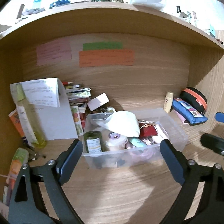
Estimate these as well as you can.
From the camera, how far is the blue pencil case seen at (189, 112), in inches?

13.6 inches.

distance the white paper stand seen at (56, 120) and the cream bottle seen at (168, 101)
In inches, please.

18.1 inches.

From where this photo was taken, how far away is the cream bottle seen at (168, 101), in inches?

17.1 inches.

